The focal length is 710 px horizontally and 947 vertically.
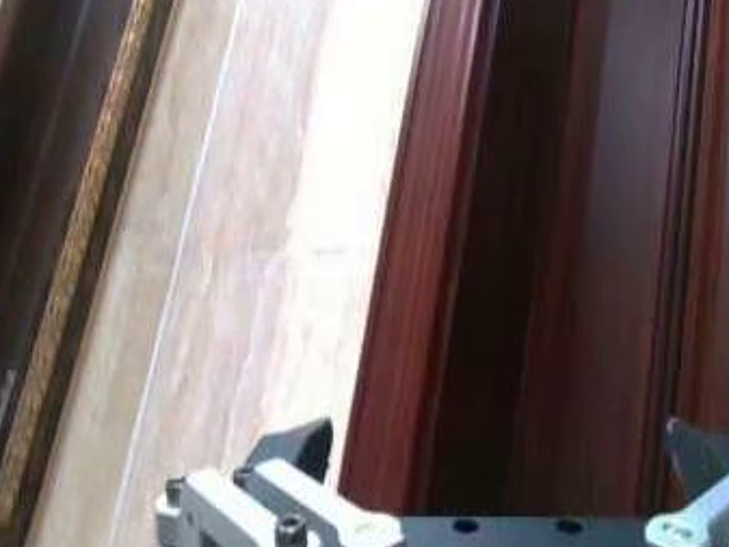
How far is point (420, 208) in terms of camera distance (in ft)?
1.805

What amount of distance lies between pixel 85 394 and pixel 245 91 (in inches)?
11.98

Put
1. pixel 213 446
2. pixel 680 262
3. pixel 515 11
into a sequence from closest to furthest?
pixel 680 262, pixel 515 11, pixel 213 446

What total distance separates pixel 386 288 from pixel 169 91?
0.441 m

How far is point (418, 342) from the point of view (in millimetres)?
523

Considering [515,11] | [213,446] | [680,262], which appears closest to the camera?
[680,262]

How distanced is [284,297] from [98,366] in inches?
9.94

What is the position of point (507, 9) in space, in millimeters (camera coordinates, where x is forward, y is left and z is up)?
(570, -121, 167)

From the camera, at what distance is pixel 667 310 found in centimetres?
49.3

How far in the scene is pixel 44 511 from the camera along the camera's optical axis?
78.1 cm

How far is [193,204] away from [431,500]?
479 mm

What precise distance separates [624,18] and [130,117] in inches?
21.01

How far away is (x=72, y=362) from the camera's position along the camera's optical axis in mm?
788

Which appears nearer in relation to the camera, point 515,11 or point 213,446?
point 515,11

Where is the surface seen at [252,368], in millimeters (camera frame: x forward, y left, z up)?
(700, 102, -66)

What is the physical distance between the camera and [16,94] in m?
1.687

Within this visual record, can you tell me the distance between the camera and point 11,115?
66.19 inches

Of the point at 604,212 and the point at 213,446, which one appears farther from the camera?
the point at 213,446

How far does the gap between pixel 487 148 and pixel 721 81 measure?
185mm

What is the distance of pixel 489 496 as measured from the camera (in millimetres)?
543

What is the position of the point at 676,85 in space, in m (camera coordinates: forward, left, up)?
(0.528, -0.251, 0.113)

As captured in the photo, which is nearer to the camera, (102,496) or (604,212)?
(604,212)

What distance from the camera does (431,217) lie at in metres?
0.542
